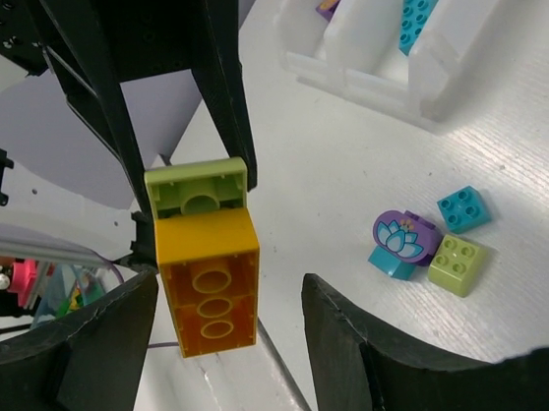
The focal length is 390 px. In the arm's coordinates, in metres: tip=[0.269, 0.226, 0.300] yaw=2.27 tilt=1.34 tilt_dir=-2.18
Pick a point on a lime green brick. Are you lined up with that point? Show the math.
Lime green brick: pixel (200, 187)
Spot straight below the gripper: (486, 329)
Offset right in the image ≈ 0.021 m (measured parallel to the ground, though from here the point appears left of the landing spot)
Offset up in the image ≈ 0.023 m
Image right, in the arm's axes = (cos(yaw), sin(yaw)) = (cos(2.27), sin(2.27)) = (-0.644, 0.765)
Image up, in the arm's axes = (-sin(yaw), cos(yaw)) = (-0.765, -0.644)
Move = offset right × image right + offset up × image up = 0.021 × (-0.644, 0.765) + 0.023 × (-0.765, -0.644) = (-0.031, 0.001) m
Goal = tip + move = (0.269, 0.226) + (-0.031, 0.001) = (0.238, 0.227) m
Length of the move = √((-0.031)² + 0.001²) = 0.031 m
Lined up (within 0.02 m)? 0.031 ≥ 0.02, so no
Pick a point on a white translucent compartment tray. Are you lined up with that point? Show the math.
White translucent compartment tray: pixel (348, 56)
Spot straight below the gripper: (486, 329)
Offset right in the image ≈ -0.064 m
Offset up in the image ≈ 0.303 m
Image right, in the arm's axes = (cos(yaw), sin(yaw)) = (cos(2.27), sin(2.27)) = (-0.644, 0.765)
Image up, in the arm's axes = (-sin(yaw), cos(yaw)) = (-0.765, -0.644)
Move = offset right × image right + offset up × image up = -0.064 × (-0.644, 0.765) + 0.303 × (-0.765, -0.644) = (-0.191, -0.244) m
Goal = tip + move = (0.269, 0.226) + (-0.191, -0.244) = (0.078, -0.018) m
Length of the move = √((-0.191)² + (-0.244)²) = 0.310 m
Lined up (within 0.02 m)? 0.310 ≥ 0.02, so no
